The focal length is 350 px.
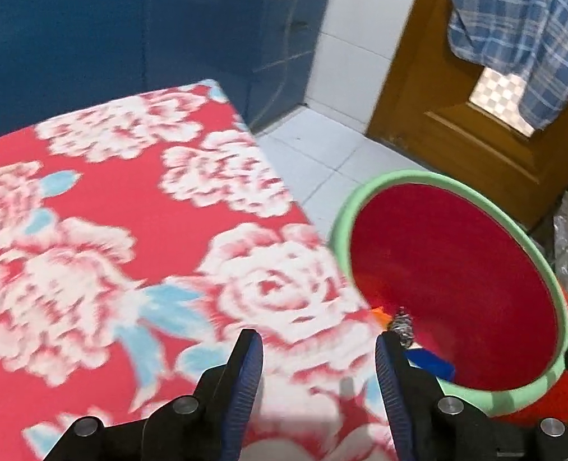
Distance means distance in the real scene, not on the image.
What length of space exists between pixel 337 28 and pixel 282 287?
3.973 feet

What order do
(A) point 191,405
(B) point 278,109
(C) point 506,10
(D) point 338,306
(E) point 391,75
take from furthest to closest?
(B) point 278,109 > (E) point 391,75 > (C) point 506,10 > (D) point 338,306 > (A) point 191,405

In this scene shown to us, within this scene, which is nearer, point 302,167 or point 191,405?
point 191,405

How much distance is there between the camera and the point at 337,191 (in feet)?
3.65

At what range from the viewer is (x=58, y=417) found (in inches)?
5.41

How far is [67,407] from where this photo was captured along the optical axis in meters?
0.14

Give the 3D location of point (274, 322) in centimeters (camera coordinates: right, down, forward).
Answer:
(-0.6, 5.3, 19.6)

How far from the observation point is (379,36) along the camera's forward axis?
1.05 meters

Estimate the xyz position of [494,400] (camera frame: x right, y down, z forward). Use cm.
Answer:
(14.0, 11.4, 18.1)

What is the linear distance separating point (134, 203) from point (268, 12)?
0.86 metres

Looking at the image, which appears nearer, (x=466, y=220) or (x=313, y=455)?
(x=313, y=455)

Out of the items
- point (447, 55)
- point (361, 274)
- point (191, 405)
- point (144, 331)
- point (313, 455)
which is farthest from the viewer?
point (447, 55)

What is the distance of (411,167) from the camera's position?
1262mm

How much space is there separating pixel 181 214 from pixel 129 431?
182 mm

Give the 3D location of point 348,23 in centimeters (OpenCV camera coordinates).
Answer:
(21.3, -75.7, 108.2)

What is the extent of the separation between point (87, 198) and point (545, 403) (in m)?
0.53

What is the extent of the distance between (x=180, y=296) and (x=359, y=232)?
0.21 metres

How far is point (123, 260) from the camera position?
208 mm

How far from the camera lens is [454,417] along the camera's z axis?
0.07 meters

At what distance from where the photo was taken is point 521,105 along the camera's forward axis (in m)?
0.85

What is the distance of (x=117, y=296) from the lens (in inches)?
7.52

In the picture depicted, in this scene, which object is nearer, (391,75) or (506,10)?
(506,10)

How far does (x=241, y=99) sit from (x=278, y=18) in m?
0.28
